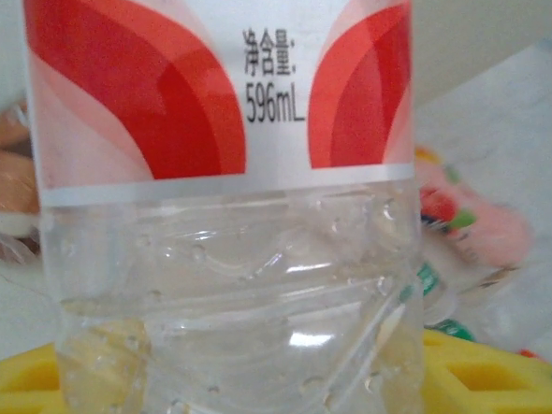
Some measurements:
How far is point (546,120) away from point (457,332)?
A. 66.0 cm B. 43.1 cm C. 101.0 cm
B.
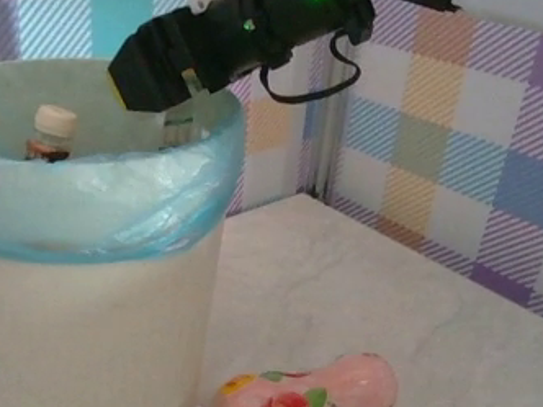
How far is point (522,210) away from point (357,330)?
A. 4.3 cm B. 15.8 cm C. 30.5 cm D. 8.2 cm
C.
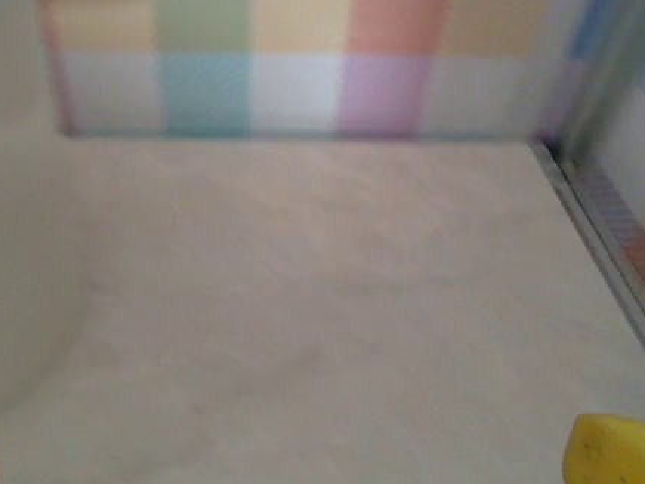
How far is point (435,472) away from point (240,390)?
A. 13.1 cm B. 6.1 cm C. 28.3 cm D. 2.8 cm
A.
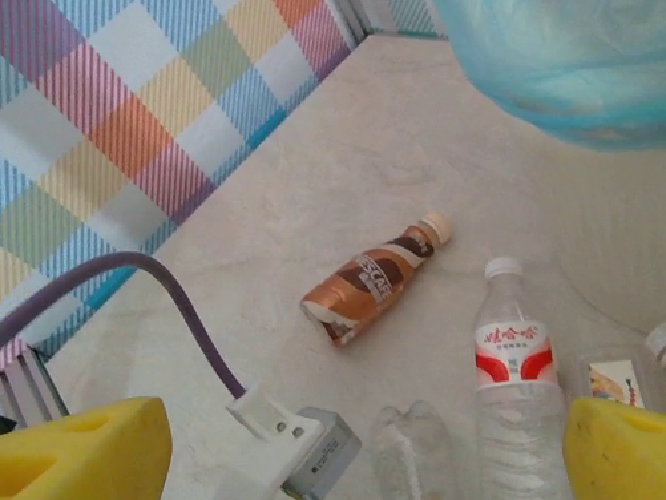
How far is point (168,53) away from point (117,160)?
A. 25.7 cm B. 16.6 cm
B.
